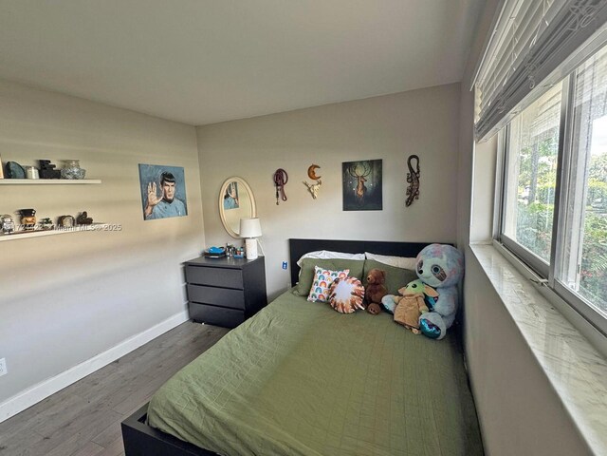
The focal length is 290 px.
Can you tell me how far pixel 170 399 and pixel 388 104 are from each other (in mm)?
2721

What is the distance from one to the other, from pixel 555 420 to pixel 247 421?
3.70 ft

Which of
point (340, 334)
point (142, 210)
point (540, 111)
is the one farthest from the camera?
point (142, 210)

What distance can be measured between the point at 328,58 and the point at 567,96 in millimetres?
1440

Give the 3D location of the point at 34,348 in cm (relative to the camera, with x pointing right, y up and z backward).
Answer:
(-199, -89, -214)

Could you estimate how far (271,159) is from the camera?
10.5 ft

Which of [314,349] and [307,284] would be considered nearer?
[314,349]

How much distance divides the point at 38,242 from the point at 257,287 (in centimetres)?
188

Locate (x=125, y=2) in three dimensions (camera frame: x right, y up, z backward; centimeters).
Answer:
(-77, 97, -125)

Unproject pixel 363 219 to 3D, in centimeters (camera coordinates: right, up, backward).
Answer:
(59, 8, -286)

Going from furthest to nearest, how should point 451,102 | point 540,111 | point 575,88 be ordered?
point 451,102, point 540,111, point 575,88

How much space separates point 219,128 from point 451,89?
8.00 feet

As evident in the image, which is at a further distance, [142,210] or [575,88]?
[142,210]

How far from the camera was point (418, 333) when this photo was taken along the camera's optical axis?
193 cm

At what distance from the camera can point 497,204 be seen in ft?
5.31

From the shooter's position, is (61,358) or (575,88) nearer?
(575,88)

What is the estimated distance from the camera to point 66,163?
2252 millimetres

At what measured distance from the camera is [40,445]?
69.8 inches

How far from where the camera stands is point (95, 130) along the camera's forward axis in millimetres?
2500

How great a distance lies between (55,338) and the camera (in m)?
2.25

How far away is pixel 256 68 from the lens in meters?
1.97

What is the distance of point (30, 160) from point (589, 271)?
3.05 metres

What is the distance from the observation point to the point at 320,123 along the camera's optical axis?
2.92 m
